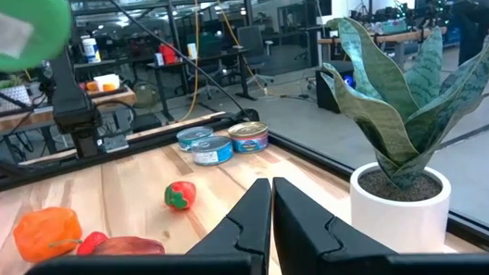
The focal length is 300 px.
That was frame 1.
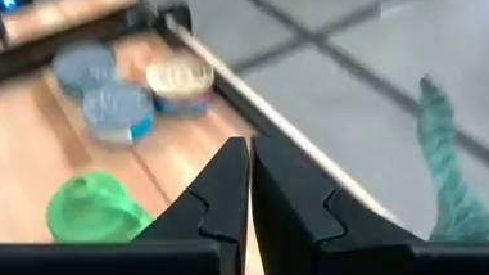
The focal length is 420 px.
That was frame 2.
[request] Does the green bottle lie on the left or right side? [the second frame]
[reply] left
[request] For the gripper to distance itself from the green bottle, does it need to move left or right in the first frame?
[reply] right
